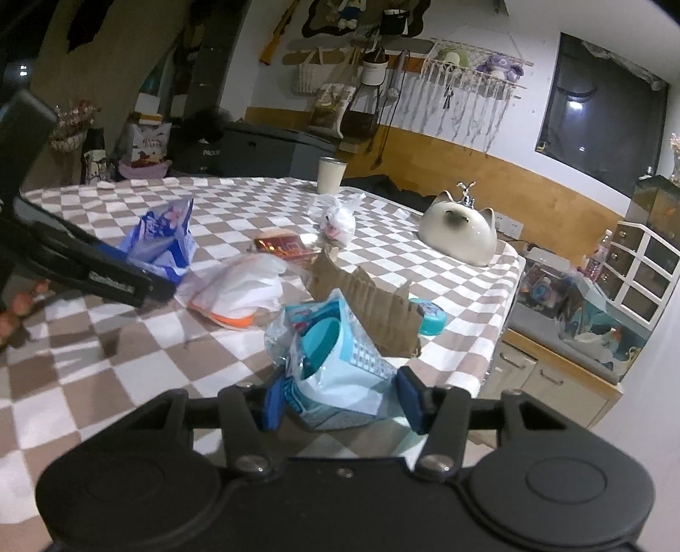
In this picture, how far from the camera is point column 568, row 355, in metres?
Maybe 0.874 m.
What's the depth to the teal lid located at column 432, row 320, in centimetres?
30.2 cm.
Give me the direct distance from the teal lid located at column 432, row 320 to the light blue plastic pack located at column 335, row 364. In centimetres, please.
20.8 cm
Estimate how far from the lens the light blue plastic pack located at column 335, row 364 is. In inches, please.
I'd estimate 4.4 in.
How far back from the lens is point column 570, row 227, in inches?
Its depth is about 48.5 in.
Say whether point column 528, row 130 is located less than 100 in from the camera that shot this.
Yep
